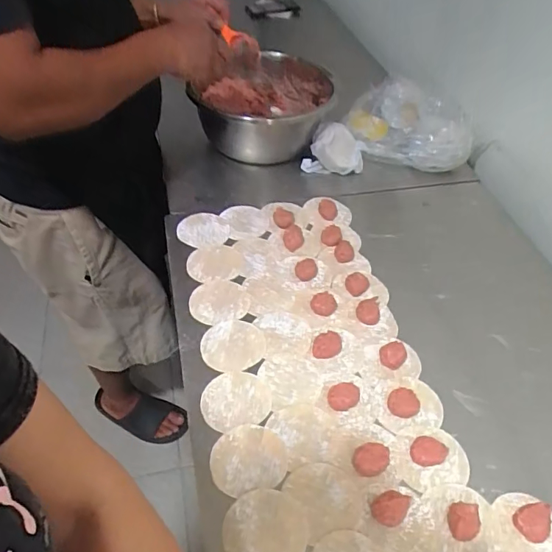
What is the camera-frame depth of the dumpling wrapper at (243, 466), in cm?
53.6
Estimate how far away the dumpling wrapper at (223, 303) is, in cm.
68.8
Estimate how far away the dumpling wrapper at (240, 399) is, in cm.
58.6
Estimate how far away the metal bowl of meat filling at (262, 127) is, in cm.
95.3
